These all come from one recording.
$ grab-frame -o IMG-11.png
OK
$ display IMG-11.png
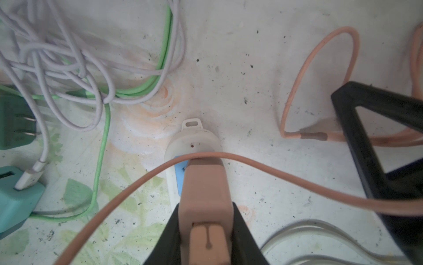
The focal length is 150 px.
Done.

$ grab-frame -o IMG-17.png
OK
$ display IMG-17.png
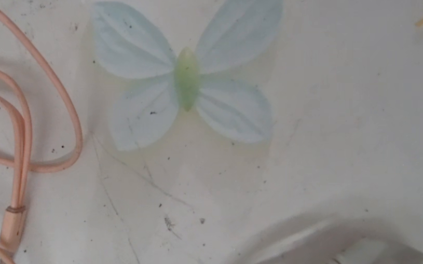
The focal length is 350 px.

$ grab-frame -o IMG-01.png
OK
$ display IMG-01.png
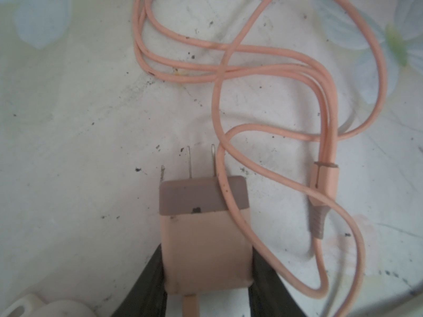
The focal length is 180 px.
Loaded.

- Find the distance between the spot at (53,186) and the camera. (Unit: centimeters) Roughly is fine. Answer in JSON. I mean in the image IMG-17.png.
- {"value_cm": 18}
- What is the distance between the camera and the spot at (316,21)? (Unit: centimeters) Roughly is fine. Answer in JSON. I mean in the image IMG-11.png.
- {"value_cm": 14}
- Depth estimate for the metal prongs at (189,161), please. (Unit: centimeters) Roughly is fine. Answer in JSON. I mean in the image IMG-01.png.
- {"value_cm": 11}
